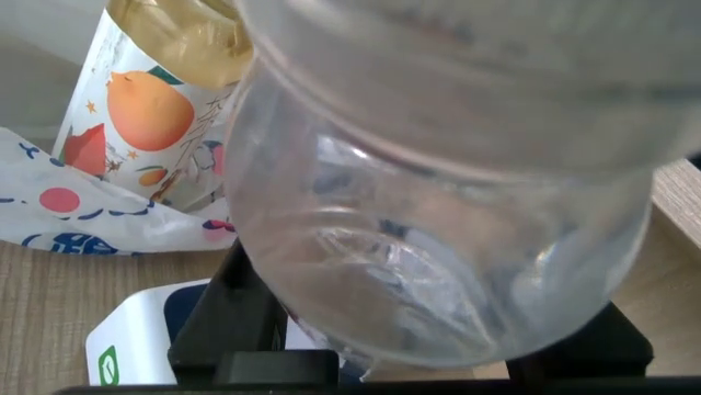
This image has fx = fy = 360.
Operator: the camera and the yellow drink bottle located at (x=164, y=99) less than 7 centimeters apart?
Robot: no
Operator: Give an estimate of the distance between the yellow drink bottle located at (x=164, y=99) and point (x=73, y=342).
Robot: 12.8 centimeters
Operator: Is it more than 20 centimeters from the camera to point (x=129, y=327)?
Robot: no
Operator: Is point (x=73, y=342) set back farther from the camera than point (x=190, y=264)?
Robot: no
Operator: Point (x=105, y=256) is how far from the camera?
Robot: 20.7 centimeters
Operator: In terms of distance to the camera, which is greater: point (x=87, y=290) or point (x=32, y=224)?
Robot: point (x=87, y=290)
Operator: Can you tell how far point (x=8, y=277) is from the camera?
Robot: 17.0 centimeters
